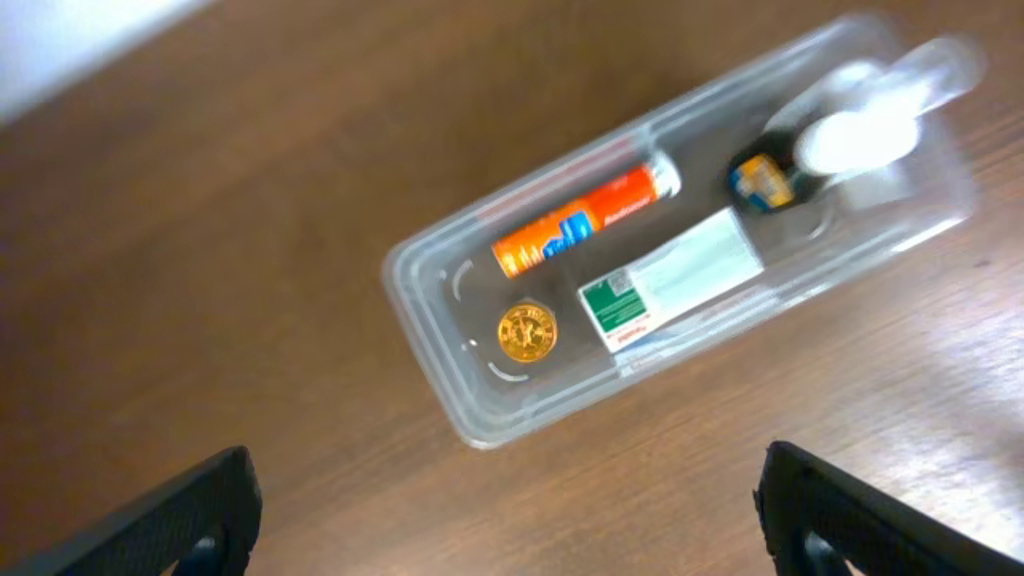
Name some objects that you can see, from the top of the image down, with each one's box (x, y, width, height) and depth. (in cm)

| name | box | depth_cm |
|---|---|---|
| clear plastic container | [382, 16, 592, 432] | 41.0 |
| small dark bottle | [726, 131, 101, 82] | 34.1 |
| orange tube | [491, 152, 191, 126] | 37.3 |
| white green box | [578, 208, 185, 144] | 36.8 |
| gold coin | [498, 304, 59, 59] | 35.8 |

